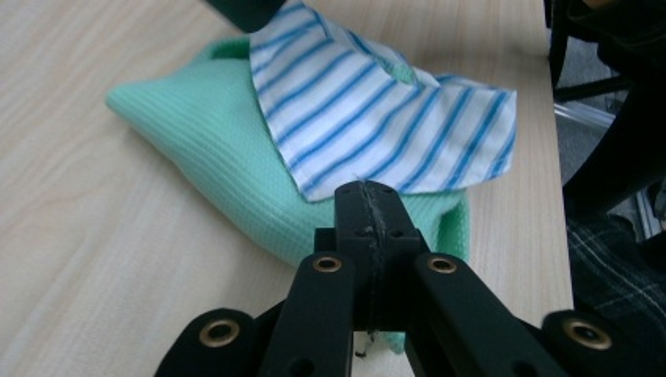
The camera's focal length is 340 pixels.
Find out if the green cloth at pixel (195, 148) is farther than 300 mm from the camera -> No.
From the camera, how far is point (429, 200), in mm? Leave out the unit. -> 141
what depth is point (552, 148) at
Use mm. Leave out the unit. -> 221
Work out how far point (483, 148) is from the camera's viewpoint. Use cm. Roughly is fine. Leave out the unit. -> 15
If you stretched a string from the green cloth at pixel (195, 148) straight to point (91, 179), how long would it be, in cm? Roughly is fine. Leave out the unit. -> 6
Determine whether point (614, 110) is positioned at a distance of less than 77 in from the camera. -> Yes.
